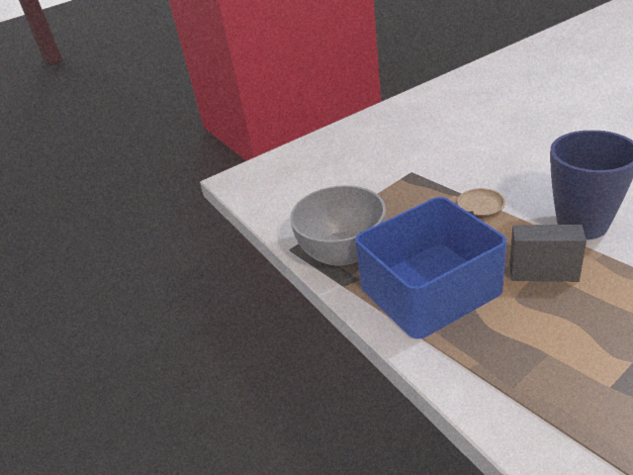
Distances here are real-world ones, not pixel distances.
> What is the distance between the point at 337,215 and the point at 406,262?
roughly 100mm
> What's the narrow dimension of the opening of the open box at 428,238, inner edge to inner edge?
roughly 92mm
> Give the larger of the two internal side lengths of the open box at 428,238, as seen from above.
roughly 103mm
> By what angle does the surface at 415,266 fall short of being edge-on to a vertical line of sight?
roughly 90°
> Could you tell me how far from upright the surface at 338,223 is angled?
roughly 39°
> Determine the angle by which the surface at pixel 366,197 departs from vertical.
roughly 5°
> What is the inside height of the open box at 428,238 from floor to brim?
roughly 59mm
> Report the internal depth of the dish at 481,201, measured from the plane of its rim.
roughly 6mm
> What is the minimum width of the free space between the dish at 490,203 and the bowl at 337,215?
roughly 98mm
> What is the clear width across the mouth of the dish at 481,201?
roughly 48mm
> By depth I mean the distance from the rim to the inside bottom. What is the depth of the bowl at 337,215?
roughly 48mm
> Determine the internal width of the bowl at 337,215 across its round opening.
roughly 94mm
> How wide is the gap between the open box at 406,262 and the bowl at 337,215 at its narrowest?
roughly 5mm
